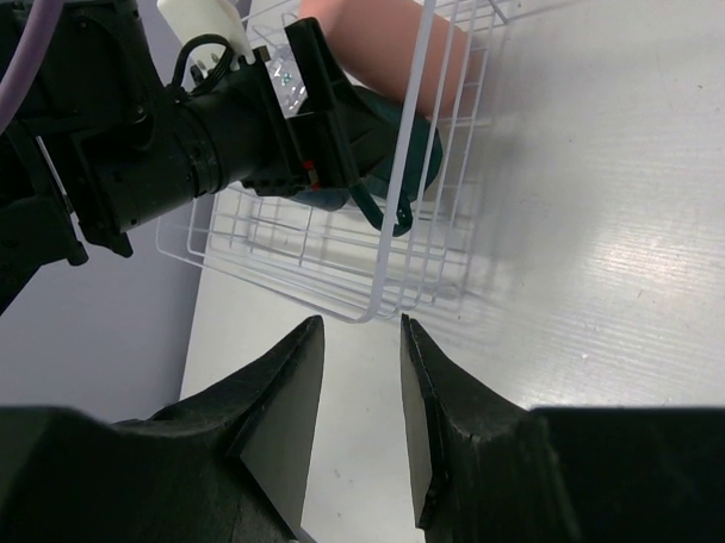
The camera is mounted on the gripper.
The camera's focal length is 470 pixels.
Input: Range to pixel 720,36, in m? Tell me briefly.
Output: Approximately 0.283 m.
Input: Pixel 720,257 is how far from the camera, in m? Tell me briefly.
Output: Roughly 0.271 m from the viewpoint.
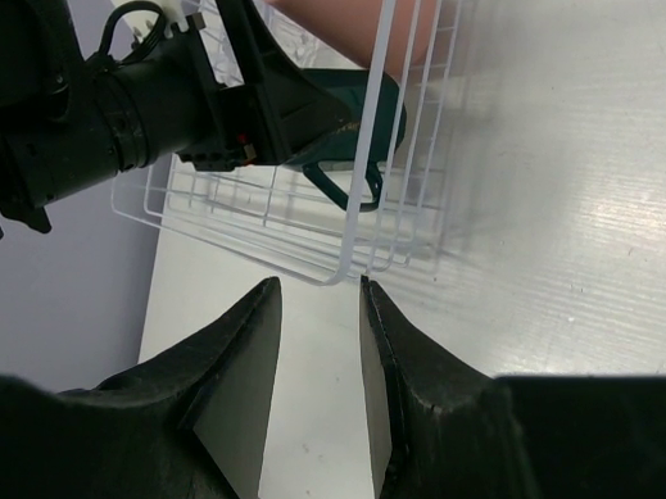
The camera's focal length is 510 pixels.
Input: Range to pixel 179,85, in m? Tell me briefly.
Output: Approximately 0.279 m.
Input: Pixel 526,252 is how far from the camera, in m? Tell me briefly.
Output: Roughly 0.352 m from the viewpoint.
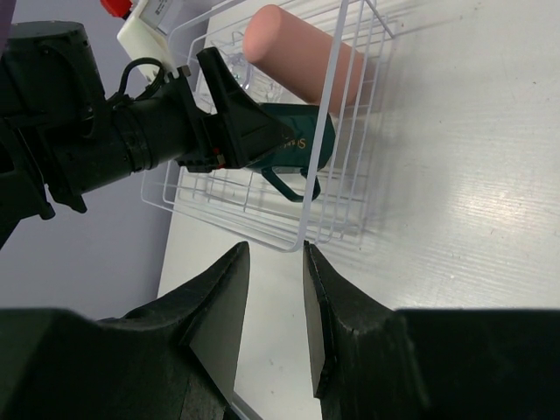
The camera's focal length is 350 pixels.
Input: Range to pixel 2,267, in m? Tell me briefly.
Output: Approximately 0.608 m.
Input: Pixel 482,221 is how far from the camera, in m? Tell me briefly.
Output: Roughly 0.319 m from the viewpoint.
